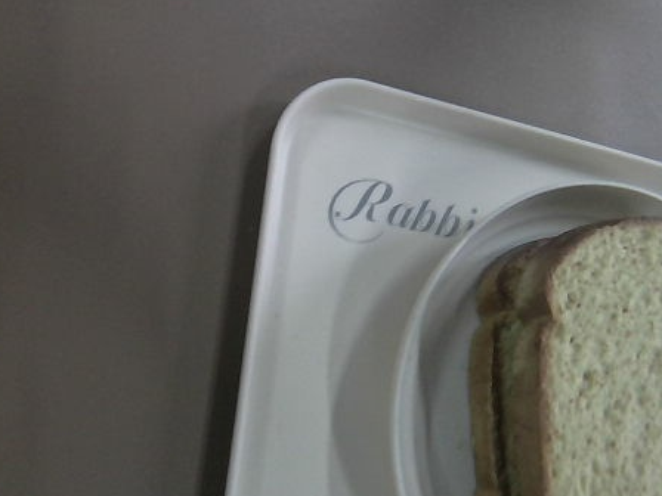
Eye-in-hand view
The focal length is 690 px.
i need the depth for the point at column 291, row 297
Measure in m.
I'd estimate 0.264 meters.
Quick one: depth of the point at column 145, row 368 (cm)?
Maybe 24.0 centimeters.
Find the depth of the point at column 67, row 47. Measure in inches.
About 9.6 inches from the camera.
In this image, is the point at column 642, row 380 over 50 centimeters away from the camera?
No
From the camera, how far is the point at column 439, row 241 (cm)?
It's roughly 29.2 centimeters from the lens.
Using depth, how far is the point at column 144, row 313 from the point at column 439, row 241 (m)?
Just about 0.125 meters.
